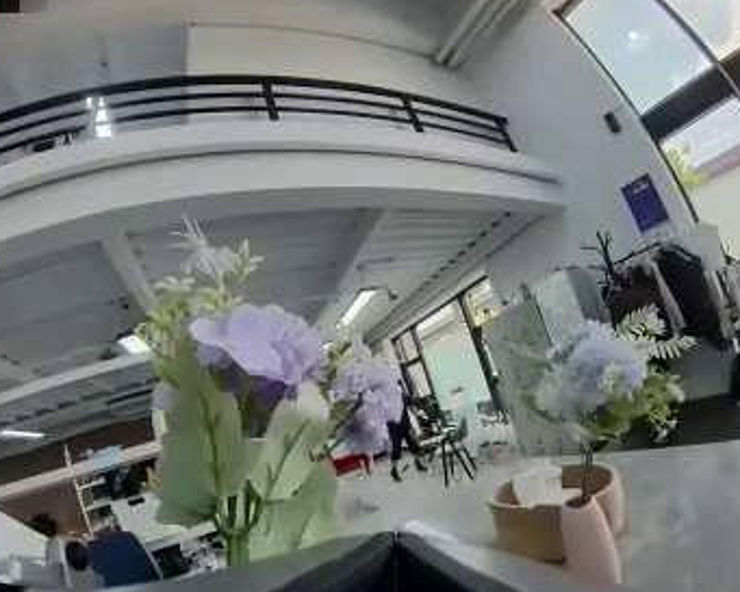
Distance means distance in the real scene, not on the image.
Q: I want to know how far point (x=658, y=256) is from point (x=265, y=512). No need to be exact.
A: Measured in 3D, the distance from point (x=658, y=256) to point (x=265, y=512) is 326 cm.
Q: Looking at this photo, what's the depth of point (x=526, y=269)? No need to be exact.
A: In this image, the depth of point (x=526, y=269) is roughly 372 cm.
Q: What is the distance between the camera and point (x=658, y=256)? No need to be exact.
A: Point (x=658, y=256) sits 223 cm from the camera.
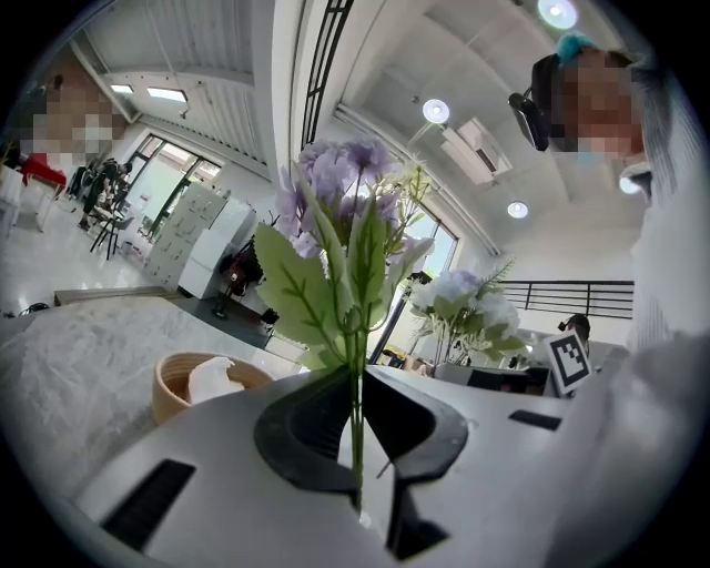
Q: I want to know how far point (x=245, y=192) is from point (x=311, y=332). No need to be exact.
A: Measured in 3D, the distance from point (x=245, y=192) to point (x=311, y=332) is 372 cm.
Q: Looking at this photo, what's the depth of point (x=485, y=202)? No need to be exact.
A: In this image, the depth of point (x=485, y=202) is roughly 393 cm.
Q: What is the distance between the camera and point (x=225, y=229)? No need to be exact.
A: Point (x=225, y=229) sits 224 cm from the camera.
